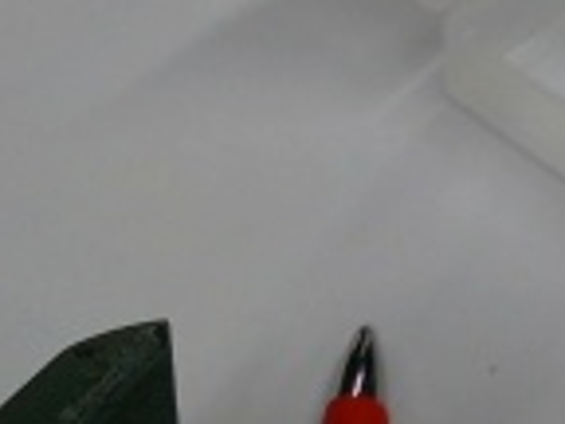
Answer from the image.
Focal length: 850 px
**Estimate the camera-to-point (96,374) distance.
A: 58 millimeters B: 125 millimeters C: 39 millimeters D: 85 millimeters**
D

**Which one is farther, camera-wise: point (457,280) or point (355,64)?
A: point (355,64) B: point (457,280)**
A

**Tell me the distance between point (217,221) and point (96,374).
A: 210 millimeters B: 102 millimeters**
B

